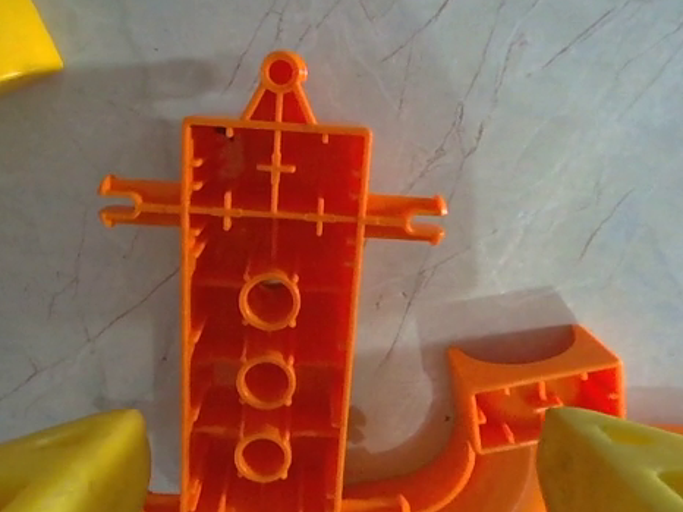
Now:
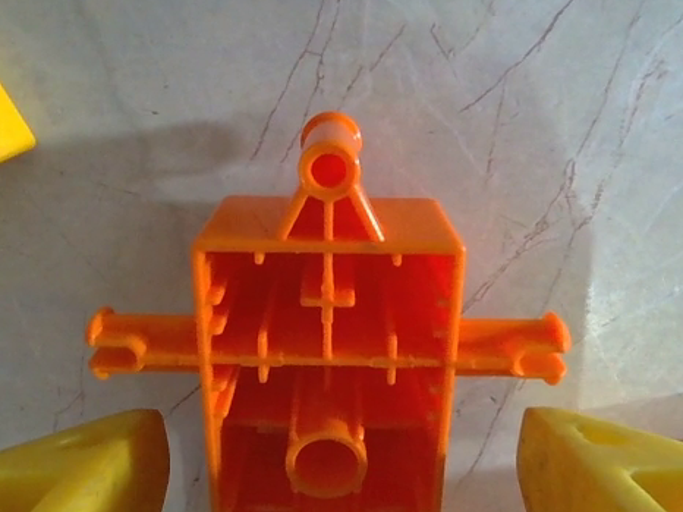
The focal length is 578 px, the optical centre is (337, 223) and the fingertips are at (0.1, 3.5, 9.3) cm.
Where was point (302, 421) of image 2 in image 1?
[253, 269]
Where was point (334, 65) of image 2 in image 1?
[290, 22]
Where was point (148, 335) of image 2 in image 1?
[144, 194]
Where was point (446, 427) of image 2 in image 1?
[357, 271]
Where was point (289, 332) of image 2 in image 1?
[248, 195]
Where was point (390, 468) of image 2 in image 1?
[318, 324]
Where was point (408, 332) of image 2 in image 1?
[332, 198]
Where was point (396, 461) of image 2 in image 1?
[322, 318]
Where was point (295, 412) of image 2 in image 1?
[248, 264]
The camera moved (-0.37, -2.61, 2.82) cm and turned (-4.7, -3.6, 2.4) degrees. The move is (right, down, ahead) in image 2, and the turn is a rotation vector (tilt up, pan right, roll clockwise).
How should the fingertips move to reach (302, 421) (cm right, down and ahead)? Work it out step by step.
Match in image 1: (253, 269)
Lens distortion: small
Corrected for the turn = (253, 269) rotated by (4.7, 3.6, -2.4) degrees = (291, 224)
Shift in y = 224 − 421 = -197 px
Pixels from centre = 224 − 223 = 1 px
Depth = (focal length × move down − pixels from centre × move ahead) / shift = (578 × (-2.61) − 1 × 2.82) / (-197) = (-1508.58 − 2.82) / (-197) = -1511.4 / (-197) = 7.7 cm
Right of the camera = (x − centre x) × depth / focal length = (302 − 337) × 7.7 / 578 = -0.5 cm
Down from the camera = (y − centre y) × depth / focal length = (421 − 223) × 7.7 / 578 = 2.6 cm
Offset = (right, down, depth) − fingertips = (-0.5, 2.6, 7.7) − (0.1, 3.5, 9.3) = (-0.6, -0.9, -1.6) cm
Between the fingers? maybe
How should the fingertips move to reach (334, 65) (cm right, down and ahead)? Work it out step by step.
Match in image 1: (290, 22)
Lens distortion: small
Corrected for the turn = (290, 22) rotated by (4.7, 3.6, -2.4) degrees = (316, -31)
Shift in y = -31 − 65 = -96 px
Pixels from centre = -31 − 223 = -254 px
Depth = (focal length × move down − pixels from centre × move ahead) / shift = (578 × (-2.61) − (-254) × 2.82) / (-96) = (-1508.58 − (-716.28)) / (-96) = -792.3 / (-96) = 8.3 cm
Right of the camera = (x − centre x) × depth / focal length = (334 − 337) × 8.3 / 578 = 0.0 cm
Down from the camera = (y − centre y) × depth / focal length = (65 − 223) × 8.3 / 578 = -2.3 cm
Offset = (right, down, depth) − fingertips = (0.0, -2.3, 8.3) − (0.1, 3.5, 9.3) = (-0.1, -5.8, -1.0) cm
Between the fingers? no
